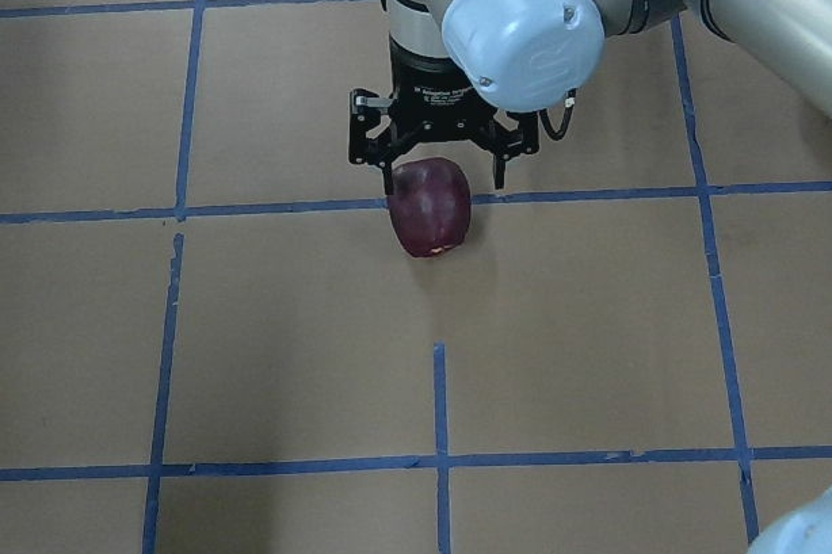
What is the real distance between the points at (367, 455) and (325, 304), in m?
0.14
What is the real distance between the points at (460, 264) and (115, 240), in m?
0.33
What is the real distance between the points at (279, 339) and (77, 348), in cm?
18.1
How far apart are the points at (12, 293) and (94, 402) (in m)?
0.14
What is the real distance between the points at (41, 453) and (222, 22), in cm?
45.8
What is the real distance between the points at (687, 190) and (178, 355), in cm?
48.5
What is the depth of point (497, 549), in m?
0.75
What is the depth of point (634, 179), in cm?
88.0
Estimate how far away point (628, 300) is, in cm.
83.6
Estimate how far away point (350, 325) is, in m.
0.84
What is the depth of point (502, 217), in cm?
87.1
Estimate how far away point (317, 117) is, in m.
0.93
